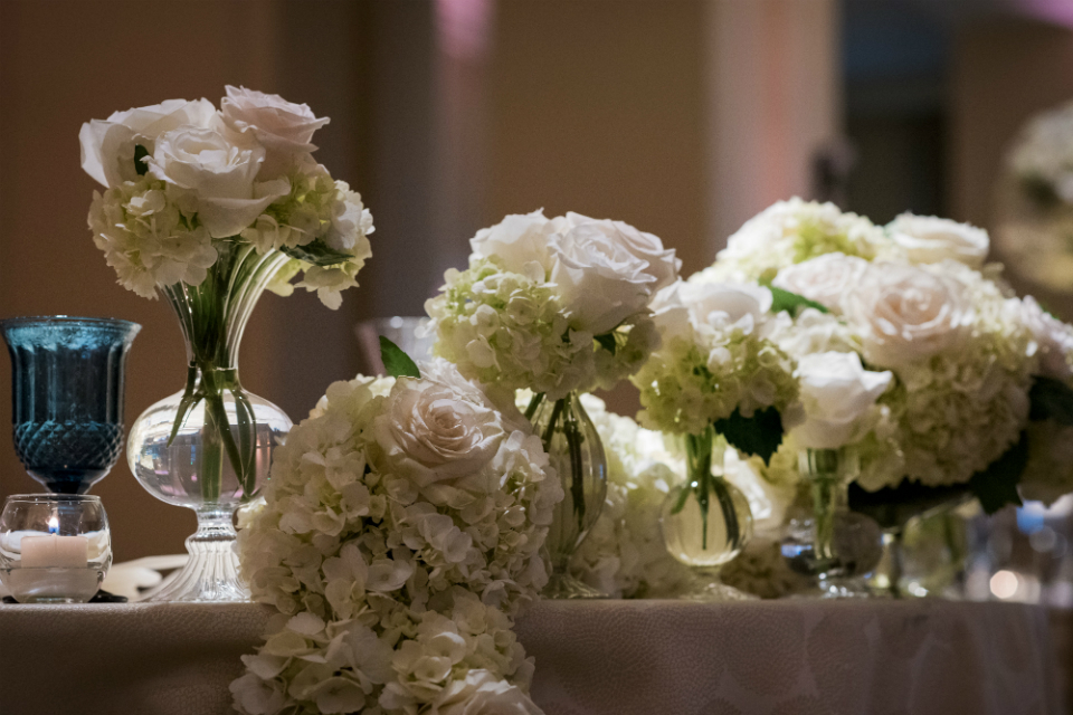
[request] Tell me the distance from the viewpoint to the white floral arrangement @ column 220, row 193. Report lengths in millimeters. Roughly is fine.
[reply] Estimated at 1033 millimetres.
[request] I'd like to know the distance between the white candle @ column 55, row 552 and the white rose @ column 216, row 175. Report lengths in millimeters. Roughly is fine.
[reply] Around 244 millimetres.
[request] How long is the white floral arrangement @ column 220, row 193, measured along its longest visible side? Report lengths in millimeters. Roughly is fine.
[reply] Somewhere around 173 millimetres.
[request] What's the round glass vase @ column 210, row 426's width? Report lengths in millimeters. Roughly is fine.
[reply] Looks like 92 millimetres.
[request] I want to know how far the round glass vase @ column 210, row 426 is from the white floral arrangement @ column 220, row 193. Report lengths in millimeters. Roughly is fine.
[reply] Around 150 millimetres.
